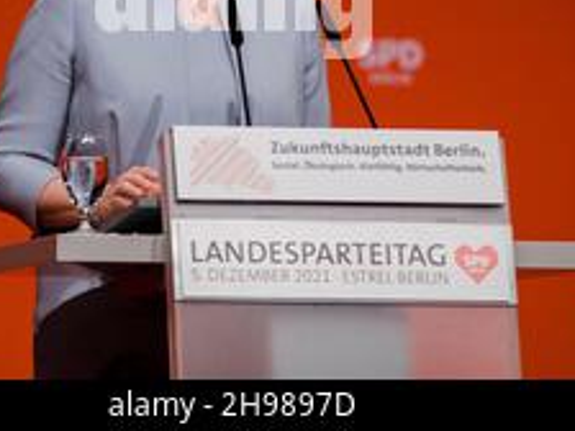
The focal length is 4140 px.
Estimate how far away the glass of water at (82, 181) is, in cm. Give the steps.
Endpoints: (84, 133), (84, 230)
True size ≈ 13.8 cm
Size in the image = 230 - 133 = 97 px
Depth = focal length * true size / size in the image = 4140 * 13.8 / 97 = 589.0 cm
